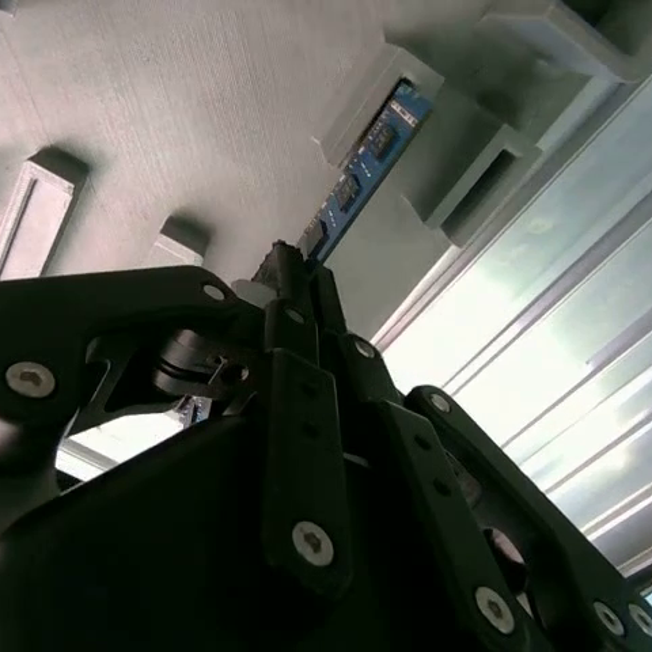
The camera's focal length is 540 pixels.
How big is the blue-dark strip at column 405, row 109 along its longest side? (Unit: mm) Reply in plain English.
The estimate for the length of the blue-dark strip at column 405, row 109 is 54 millimetres.
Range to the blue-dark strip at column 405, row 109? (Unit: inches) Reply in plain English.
The blue-dark strip at column 405, row 109 appears at a camera distance of 5 inches.
